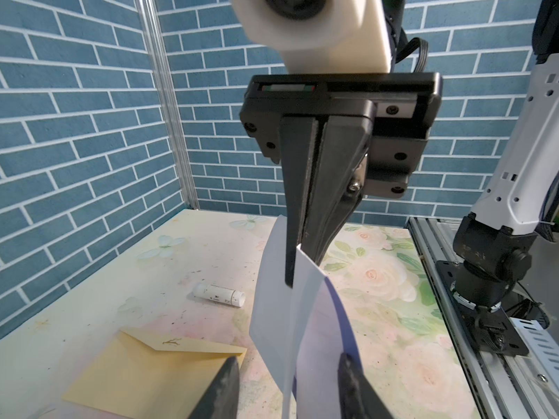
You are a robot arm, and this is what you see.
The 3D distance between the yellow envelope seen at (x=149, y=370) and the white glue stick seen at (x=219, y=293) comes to 5.6 inches.
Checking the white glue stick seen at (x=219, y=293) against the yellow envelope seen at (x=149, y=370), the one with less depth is the yellow envelope.
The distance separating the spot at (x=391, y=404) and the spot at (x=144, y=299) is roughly 17.6 inches.
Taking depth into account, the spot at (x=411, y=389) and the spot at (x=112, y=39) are 33.8 inches apart.
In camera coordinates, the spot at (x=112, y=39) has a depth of 23.1 inches.
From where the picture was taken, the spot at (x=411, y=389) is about 11.2 inches away.
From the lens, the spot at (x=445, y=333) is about 13.8 inches away.
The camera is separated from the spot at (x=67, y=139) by 19.7 inches.
